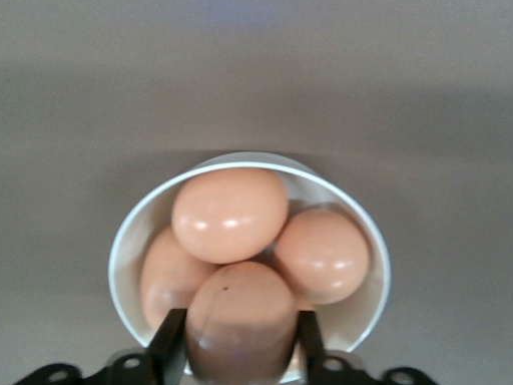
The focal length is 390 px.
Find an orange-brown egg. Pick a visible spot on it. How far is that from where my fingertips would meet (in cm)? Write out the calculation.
Where the fingertips would meet: pixel (243, 331), depth ≈ 16.4 cm
Orange-brown egg: pixel (242, 316), depth ≈ 13.4 cm
Ahead = object depth − fingertip depth = 13.4 − 16.4 = -3.0 cm
Right of the fingertips ≈ 0.2 cm
Down from the fingertips ≈ -1.6 cm
Total distance = √(ahead² + right² + down²) = √((-3.0)² + 0.2² + (-1.6)²) = 3.4 cm
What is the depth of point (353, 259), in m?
0.155
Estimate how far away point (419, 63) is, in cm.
17.3
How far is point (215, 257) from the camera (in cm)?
15.2
